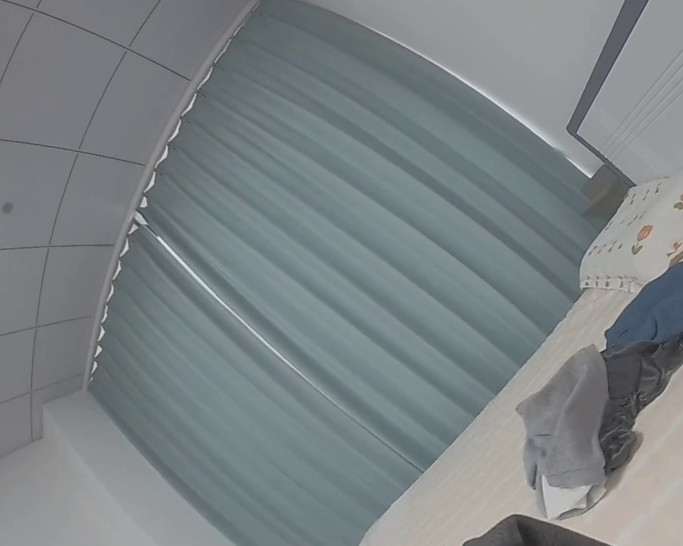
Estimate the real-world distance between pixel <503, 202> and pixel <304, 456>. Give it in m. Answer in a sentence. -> Between pixel <503, 202> and pixel <304, 456>, the distance is 1.79 m.
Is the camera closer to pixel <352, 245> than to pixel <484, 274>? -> no
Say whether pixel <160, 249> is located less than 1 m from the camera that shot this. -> no
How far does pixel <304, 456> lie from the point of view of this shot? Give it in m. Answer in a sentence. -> The distance from the camera to pixel <304, 456> is 1.98 m.
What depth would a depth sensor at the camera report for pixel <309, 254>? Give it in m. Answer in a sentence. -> The camera sees pixel <309, 254> at a depth of 1.95 m.
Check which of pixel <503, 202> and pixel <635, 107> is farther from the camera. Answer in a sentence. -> Of the pair pixel <503, 202> and pixel <635, 107>, the one farther out is pixel <503, 202>.
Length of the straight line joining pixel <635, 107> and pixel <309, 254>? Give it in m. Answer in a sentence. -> Going straight from pixel <635, 107> to pixel <309, 254> covers 1.57 m.
